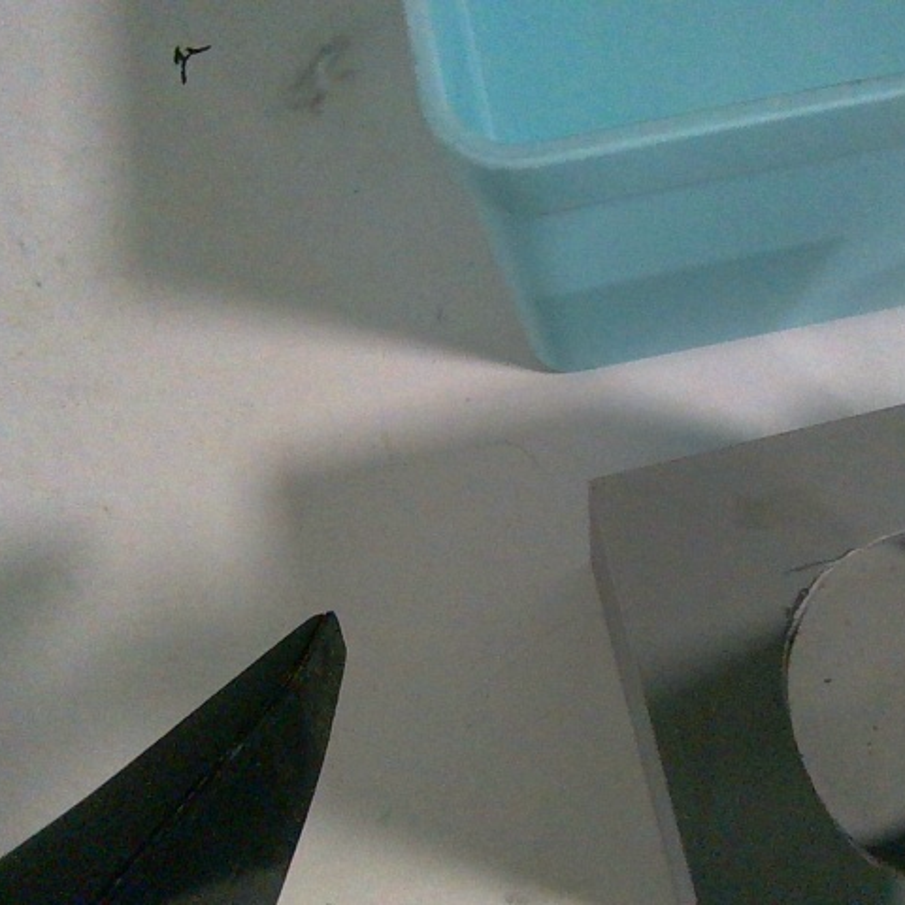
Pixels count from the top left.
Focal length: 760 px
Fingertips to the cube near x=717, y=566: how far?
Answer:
0.7 inches.
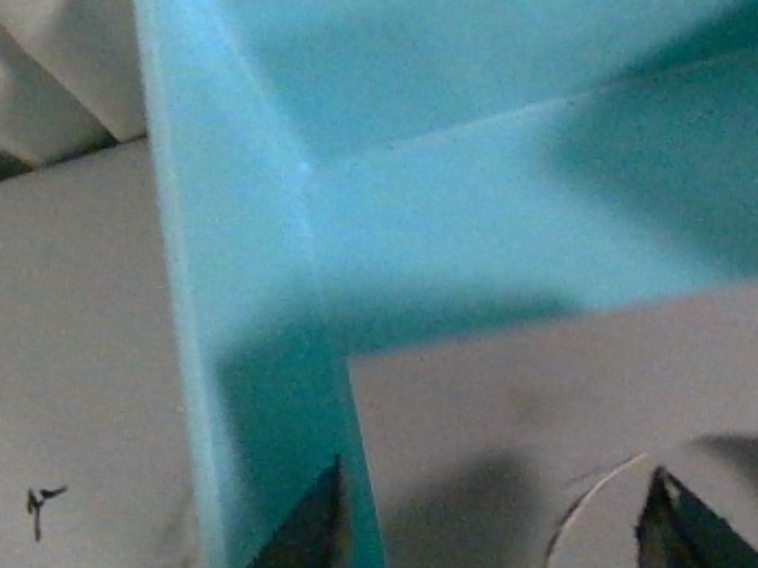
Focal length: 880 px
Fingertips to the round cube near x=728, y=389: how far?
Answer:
2.1 inches.
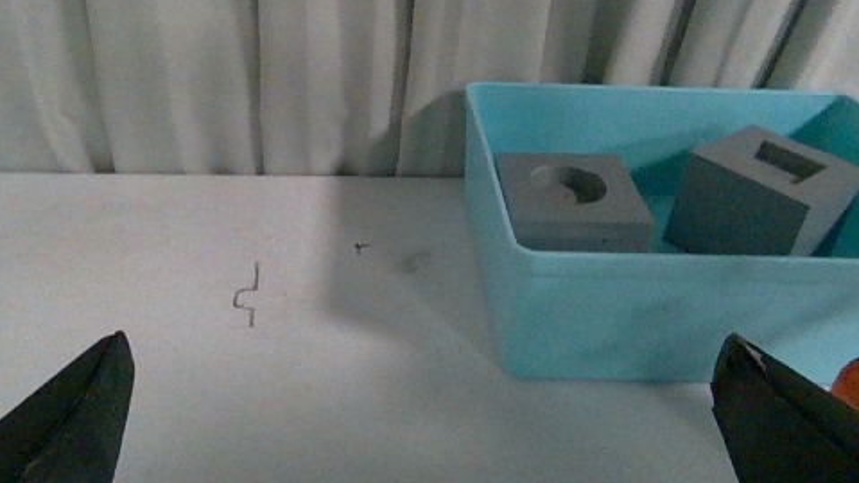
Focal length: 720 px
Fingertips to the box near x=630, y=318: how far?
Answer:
13.7 inches.
